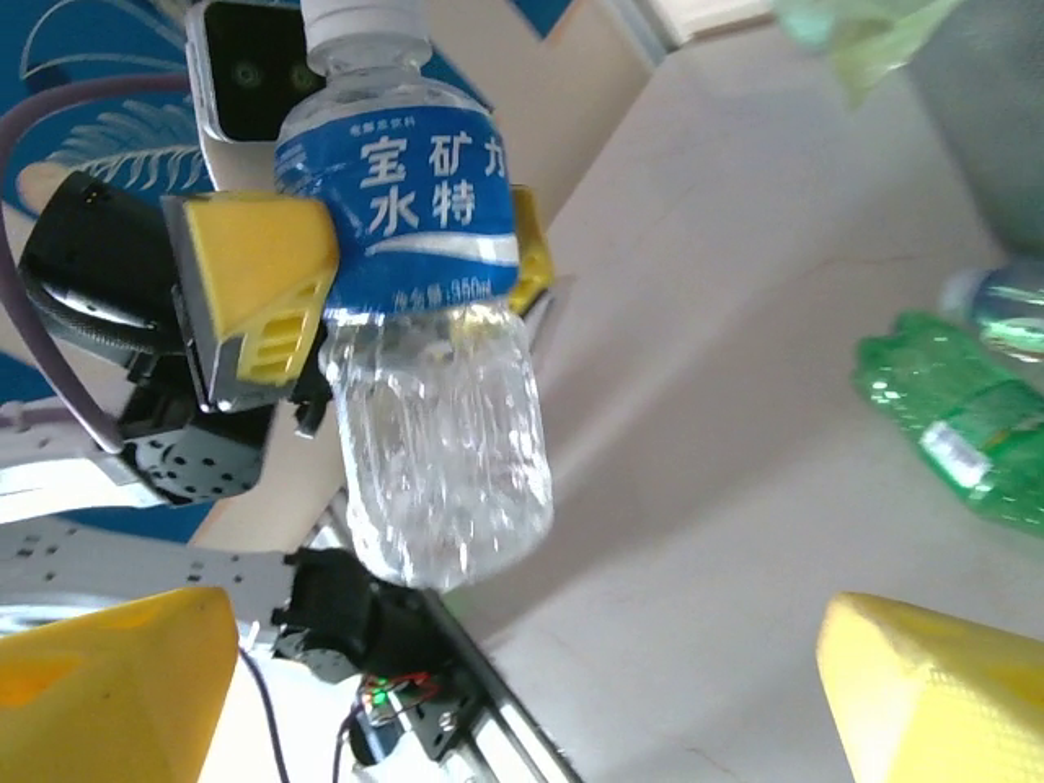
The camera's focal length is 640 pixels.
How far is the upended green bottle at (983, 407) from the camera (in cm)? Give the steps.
Actual span ≈ 5.7 cm
Endpoints: (928, 461), (1015, 377)
Span in the image = √((1015 − 928)² + (461 − 377)²) = 121 px
Distance from the camera = focal length × actual span / span in the image = 640 × 5.7 / 121 = 30.1 cm
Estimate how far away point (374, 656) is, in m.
0.513
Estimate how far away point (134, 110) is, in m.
0.615
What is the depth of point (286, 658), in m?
0.480
